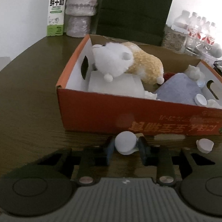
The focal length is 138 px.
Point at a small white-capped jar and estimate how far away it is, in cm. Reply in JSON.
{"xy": [125, 140], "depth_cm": 16.2}
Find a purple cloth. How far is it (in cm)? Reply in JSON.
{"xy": [179, 89], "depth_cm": 25.5}
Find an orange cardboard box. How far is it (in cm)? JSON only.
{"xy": [127, 111], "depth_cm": 15.4}
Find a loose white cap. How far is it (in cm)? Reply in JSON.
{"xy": [204, 145], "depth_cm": 19.0}
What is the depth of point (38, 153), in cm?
14.2
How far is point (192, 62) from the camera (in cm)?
36.3
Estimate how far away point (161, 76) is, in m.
0.237
